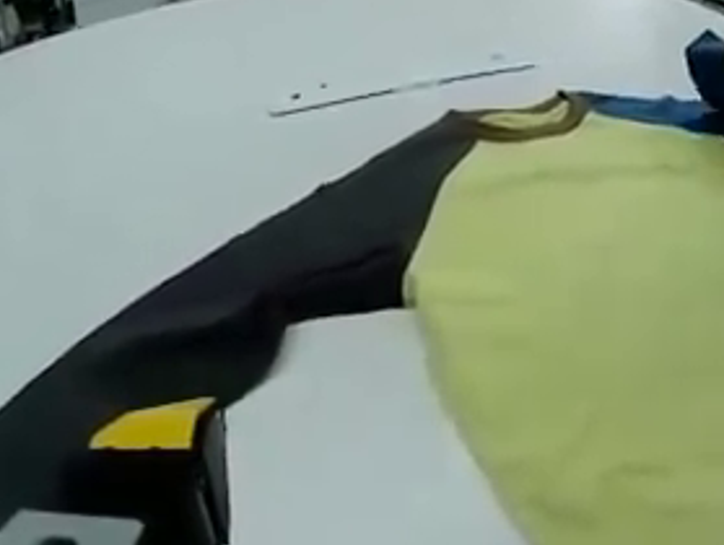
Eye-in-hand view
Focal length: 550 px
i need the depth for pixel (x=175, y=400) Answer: Around 28.0 cm
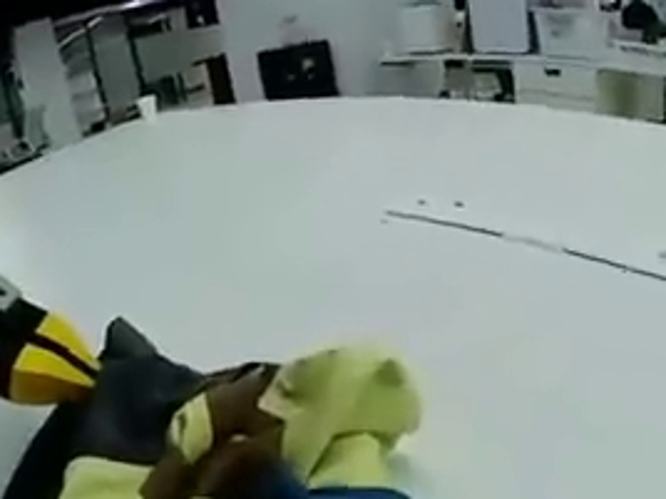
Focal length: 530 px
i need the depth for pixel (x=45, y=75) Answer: Around 513.0 cm
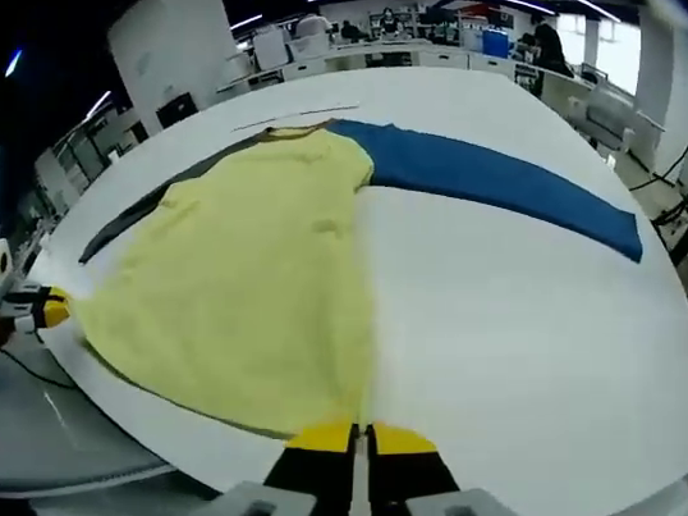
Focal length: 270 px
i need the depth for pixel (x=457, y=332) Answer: Around 14.5 cm
